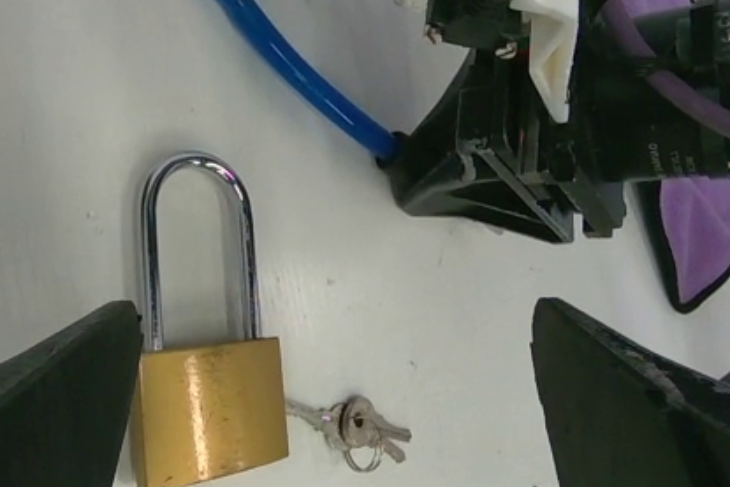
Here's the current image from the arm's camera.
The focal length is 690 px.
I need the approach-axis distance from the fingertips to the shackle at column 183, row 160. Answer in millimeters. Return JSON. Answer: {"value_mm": 99}
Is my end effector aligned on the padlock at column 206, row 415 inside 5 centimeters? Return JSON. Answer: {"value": false}
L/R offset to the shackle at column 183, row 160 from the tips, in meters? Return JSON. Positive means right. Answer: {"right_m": -0.056}
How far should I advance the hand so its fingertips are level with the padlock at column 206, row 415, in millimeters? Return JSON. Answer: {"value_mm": 17}
